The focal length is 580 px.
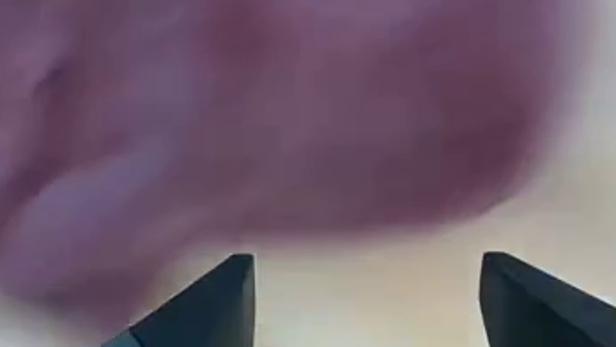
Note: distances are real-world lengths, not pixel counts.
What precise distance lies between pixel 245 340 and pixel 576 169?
117 millimetres

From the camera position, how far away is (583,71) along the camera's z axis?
161 mm

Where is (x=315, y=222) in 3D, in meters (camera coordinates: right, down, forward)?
(0.003, 0.018, 0.207)

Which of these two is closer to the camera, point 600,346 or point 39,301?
point 600,346

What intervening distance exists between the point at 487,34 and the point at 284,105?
74mm

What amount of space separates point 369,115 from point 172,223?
98 millimetres

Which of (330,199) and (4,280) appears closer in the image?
(330,199)

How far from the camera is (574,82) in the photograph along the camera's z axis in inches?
6.39

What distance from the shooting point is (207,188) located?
8.98 inches

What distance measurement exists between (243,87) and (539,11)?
0.104 meters

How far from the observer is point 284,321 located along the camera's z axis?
219 mm

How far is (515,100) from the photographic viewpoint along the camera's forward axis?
17.0 centimetres

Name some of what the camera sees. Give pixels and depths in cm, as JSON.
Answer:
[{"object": "cap", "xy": [259, 68], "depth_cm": 21.0}]

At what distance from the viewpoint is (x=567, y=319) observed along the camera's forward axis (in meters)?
0.074

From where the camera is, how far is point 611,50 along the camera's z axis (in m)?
0.157

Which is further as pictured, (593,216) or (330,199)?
(330,199)

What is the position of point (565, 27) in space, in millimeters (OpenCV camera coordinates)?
(73, -41, 162)

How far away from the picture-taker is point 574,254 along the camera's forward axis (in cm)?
16.7
